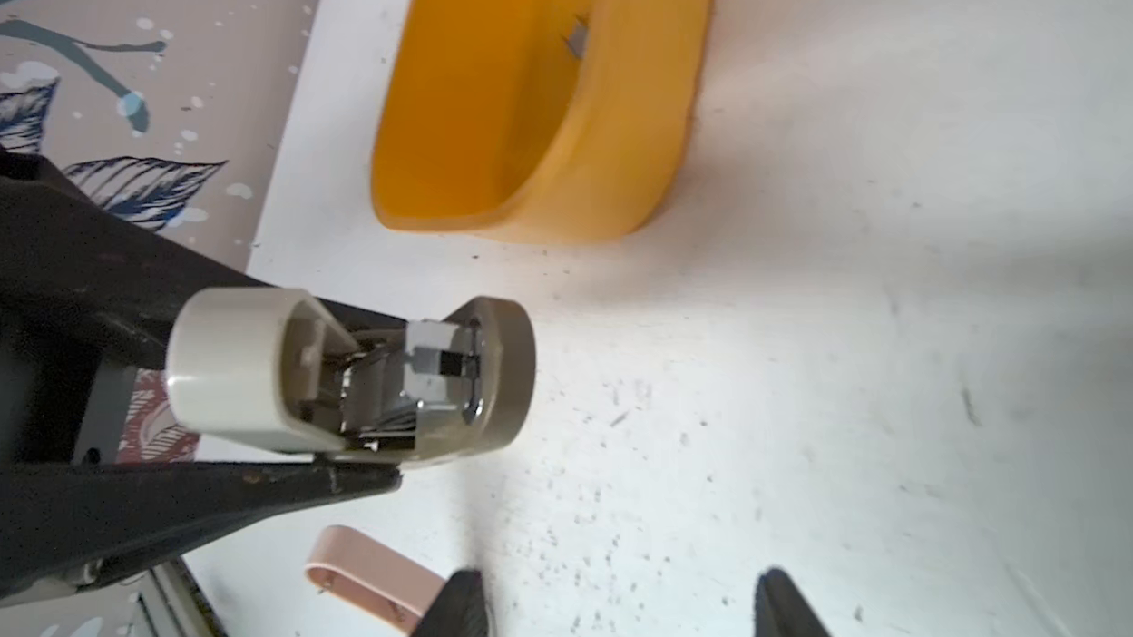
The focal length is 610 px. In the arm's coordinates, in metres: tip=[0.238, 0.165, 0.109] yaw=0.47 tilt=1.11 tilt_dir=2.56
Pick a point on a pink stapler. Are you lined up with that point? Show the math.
Pink stapler: pixel (371, 577)
Spot straight below the gripper: (879, 575)
Offset right in the image ≈ -0.174 m
Offset up in the image ≈ -0.002 m
Image right, in the arm's axes = (cos(yaw), sin(yaw)) = (cos(0.47), sin(0.47)) = (0.892, 0.453)
Image up, in the arm's axes = (-sin(yaw), cos(yaw)) = (-0.453, 0.892)
Move = offset right · image right + offset up · image up = -0.174 · (0.892, 0.453) + (-0.002) · (-0.453, 0.892) = (-0.154, -0.081) m
New position = tip + move = (0.238, 0.165) + (-0.154, -0.081) = (0.084, 0.084) m
Distance to move = √((-0.154)² + (-0.081)²) = 0.174 m
Lined up (within 0.02 m)? 0.174 ≥ 0.02, so no
